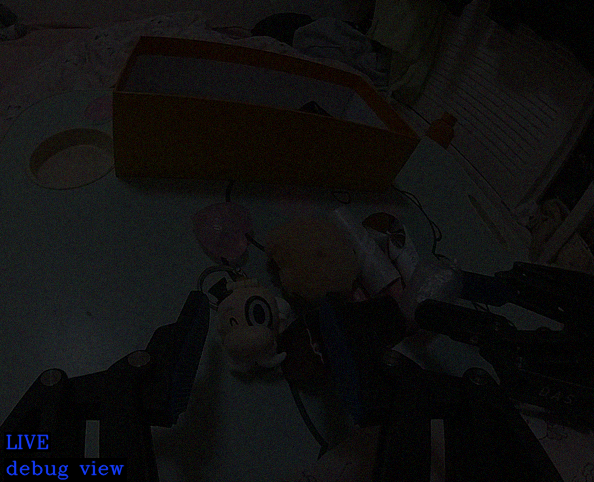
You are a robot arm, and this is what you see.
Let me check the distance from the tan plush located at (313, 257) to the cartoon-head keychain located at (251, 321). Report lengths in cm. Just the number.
5.5

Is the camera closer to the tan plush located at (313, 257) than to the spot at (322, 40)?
yes

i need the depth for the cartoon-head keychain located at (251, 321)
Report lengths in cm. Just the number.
12.0

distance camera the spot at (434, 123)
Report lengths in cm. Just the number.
71.2

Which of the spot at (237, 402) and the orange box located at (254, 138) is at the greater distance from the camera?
orange box located at (254, 138)

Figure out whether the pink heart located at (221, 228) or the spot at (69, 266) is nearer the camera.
spot at (69, 266)

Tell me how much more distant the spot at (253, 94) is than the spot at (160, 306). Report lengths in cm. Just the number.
14.8

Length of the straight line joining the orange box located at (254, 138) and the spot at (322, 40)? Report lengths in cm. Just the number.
112.8

